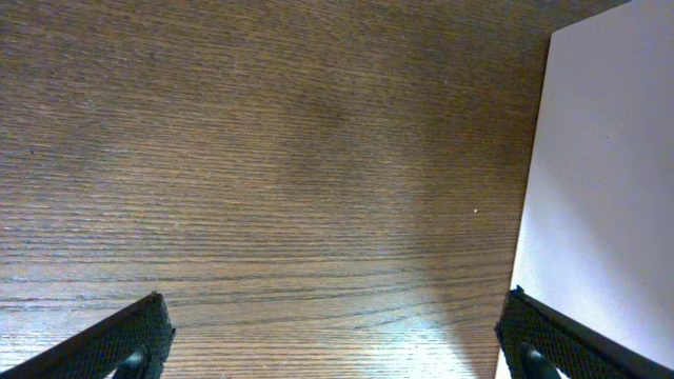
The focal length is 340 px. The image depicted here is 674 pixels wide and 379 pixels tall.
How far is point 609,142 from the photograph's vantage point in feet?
0.41

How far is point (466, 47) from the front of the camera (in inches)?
6.08

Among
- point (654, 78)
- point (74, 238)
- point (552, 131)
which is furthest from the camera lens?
point (552, 131)

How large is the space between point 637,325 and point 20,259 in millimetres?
226

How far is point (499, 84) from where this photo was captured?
0.523 ft

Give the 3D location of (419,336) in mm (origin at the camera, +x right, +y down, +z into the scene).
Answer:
(40, 72, 168)

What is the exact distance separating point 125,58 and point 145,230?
0.222ft

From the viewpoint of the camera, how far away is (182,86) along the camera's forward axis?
13.5cm

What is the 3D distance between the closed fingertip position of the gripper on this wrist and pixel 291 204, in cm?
6.3

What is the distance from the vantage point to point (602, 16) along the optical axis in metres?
0.14

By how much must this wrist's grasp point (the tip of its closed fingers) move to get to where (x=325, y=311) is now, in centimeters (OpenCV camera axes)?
(-0.5, 2.2, 6.2)

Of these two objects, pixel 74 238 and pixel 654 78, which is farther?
pixel 74 238

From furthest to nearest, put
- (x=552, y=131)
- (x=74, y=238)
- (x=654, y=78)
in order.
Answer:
(x=552, y=131) > (x=74, y=238) > (x=654, y=78)

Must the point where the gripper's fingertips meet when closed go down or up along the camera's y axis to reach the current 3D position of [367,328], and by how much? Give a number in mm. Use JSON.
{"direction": "down", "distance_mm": 32}

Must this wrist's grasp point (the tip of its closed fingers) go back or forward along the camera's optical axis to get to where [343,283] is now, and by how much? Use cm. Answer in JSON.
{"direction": "forward", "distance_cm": 6.2}

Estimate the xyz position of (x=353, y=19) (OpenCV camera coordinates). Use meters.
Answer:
(0.006, -0.072, 0.144)

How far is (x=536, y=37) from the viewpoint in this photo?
0.16 m

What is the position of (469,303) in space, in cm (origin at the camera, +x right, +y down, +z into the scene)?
(6.6, 5.7, 17.1)

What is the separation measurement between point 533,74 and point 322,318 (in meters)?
0.15

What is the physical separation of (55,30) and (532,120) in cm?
20.4

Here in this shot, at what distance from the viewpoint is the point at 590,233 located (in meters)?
0.13

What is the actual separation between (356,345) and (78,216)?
13.1 cm

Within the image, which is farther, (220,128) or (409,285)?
(409,285)

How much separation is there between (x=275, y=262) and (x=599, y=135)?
0.14 metres

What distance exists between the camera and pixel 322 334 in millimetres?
158

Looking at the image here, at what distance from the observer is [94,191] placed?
13.4 centimetres
